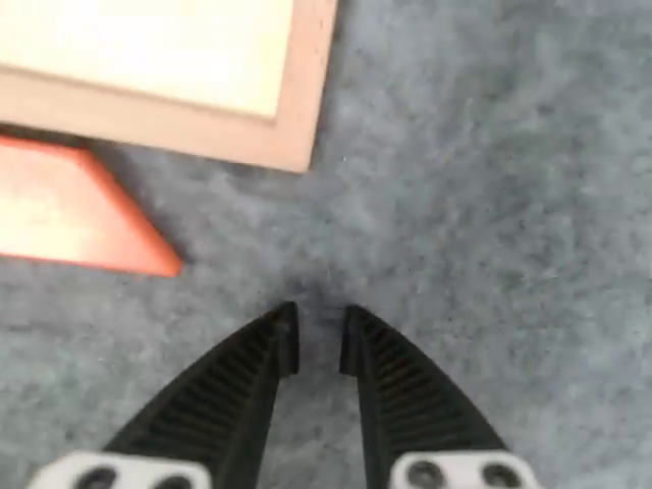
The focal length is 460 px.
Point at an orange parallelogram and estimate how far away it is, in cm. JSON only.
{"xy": [66, 211], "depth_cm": 10.2}
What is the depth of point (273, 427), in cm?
12.6
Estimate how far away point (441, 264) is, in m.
0.126
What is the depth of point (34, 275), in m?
0.111
